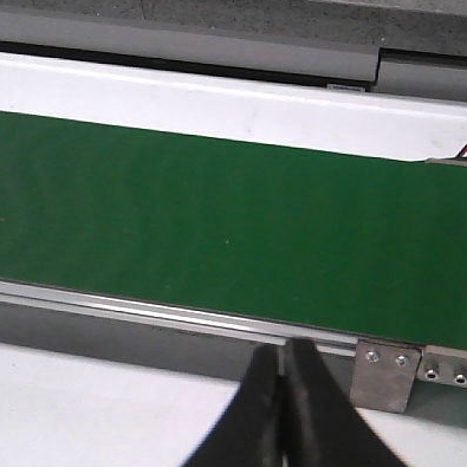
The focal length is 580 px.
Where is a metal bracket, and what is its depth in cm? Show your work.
Pixel: (383, 367)
Opposite edges: (354, 373), (413, 381)
Size in pixels = √((413 - 354)² + (381 - 373)²) = 60 px
Real size ≈ 3.3 cm
Depth = focal length × real size / size in pixels = 580 × 3.3 / 60 = 31.9 cm
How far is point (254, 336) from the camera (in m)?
0.319
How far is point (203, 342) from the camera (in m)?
0.340
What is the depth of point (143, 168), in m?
0.395
